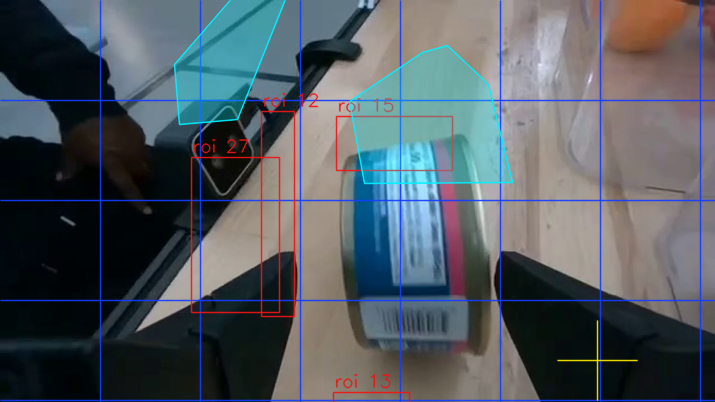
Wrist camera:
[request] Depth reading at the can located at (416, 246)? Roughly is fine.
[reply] Around 0.11 m.
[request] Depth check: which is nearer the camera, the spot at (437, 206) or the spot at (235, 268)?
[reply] The spot at (437, 206) is closest.
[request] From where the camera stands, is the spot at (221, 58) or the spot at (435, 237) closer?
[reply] The spot at (435, 237) is closer.
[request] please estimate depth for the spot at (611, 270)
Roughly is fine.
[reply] Maybe 0.18 m.
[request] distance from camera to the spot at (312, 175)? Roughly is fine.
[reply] 0.25 m from the camera.
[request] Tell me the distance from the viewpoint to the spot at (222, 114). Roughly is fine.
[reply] Its depth is about 0.23 m.
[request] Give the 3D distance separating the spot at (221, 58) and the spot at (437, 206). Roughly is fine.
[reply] Approximately 2.44 m.
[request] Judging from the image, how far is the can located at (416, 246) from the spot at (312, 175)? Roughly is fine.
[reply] 0.15 m
